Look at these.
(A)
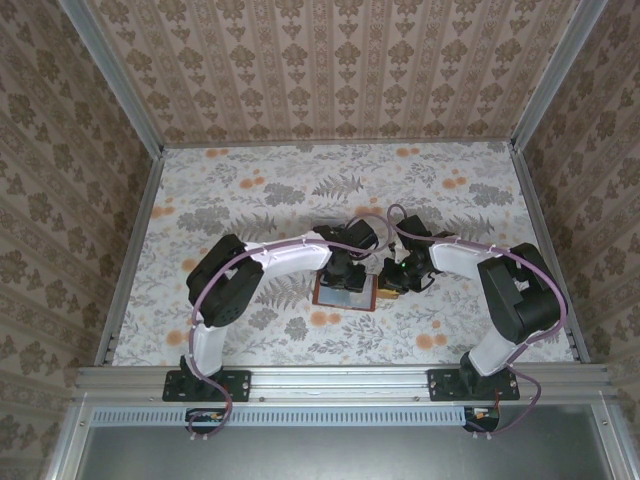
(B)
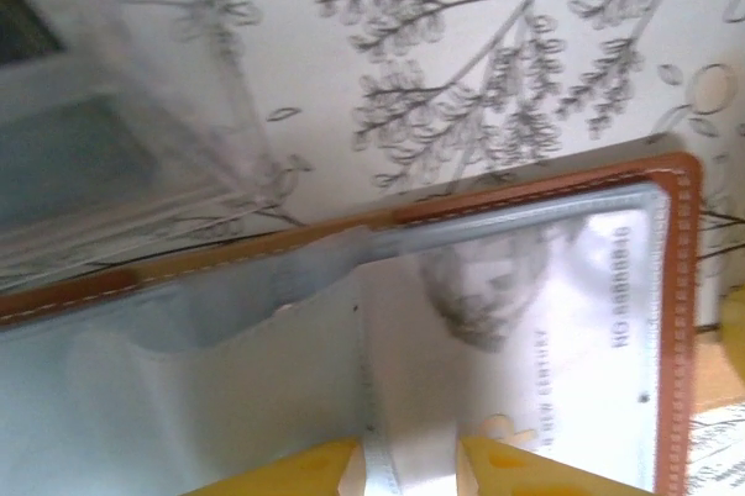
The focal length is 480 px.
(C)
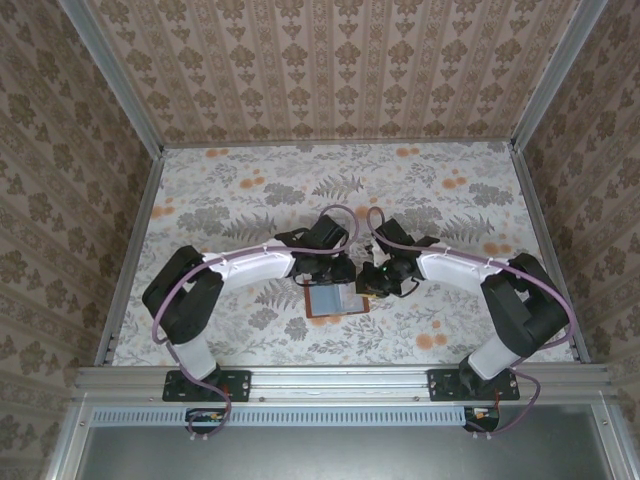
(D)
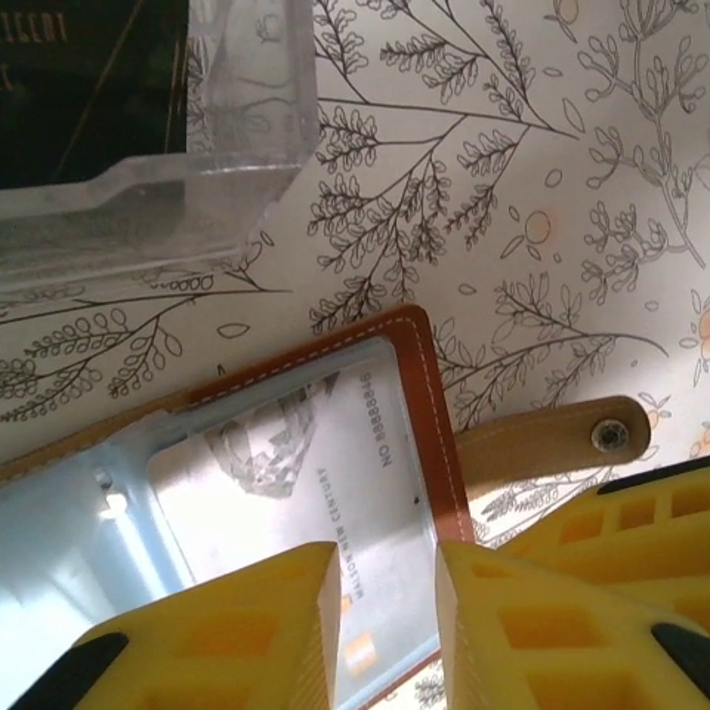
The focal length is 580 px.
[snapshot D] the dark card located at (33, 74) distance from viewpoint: 68 mm
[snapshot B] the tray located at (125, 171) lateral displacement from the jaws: left: 45 mm
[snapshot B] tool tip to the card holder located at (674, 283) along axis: 18 mm
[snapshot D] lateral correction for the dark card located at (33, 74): left
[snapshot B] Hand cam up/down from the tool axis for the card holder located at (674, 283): up
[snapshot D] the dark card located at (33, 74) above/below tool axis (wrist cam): up: 72 mm
